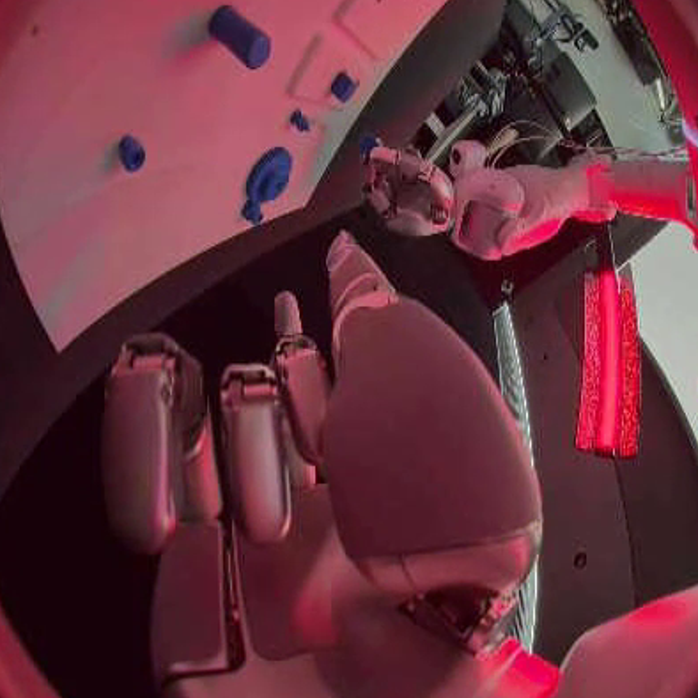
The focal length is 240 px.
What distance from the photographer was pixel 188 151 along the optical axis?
129mm

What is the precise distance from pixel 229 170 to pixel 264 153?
0.045 meters

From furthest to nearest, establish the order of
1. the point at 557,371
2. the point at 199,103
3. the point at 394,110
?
the point at 557,371 → the point at 394,110 → the point at 199,103

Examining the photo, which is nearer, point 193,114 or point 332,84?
point 193,114

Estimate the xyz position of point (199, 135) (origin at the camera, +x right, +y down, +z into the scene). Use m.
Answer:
(-0.109, -0.123, 0.127)

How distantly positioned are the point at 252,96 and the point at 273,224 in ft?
0.772

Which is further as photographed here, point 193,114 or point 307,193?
point 307,193

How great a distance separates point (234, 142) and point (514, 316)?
2648mm

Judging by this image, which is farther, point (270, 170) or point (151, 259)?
point (270, 170)

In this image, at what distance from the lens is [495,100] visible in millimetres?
934

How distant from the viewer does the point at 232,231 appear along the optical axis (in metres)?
0.268

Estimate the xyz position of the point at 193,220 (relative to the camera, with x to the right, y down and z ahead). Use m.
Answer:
(-0.151, -0.099, 0.192)

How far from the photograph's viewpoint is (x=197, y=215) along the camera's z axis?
0.191 meters

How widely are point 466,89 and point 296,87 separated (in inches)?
68.91

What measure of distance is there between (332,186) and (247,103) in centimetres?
33.2

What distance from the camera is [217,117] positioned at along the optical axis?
0.419 feet

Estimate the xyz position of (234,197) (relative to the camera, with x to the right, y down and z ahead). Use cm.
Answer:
(-12.4, -13.0, 22.2)

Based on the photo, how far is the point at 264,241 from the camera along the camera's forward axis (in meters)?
0.388

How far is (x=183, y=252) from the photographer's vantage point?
210mm

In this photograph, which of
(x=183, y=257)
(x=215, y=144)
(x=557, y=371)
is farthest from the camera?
(x=557, y=371)

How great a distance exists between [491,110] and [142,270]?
1765mm

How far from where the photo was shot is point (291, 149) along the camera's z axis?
23.9 centimetres

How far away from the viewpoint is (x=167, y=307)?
10.10 inches
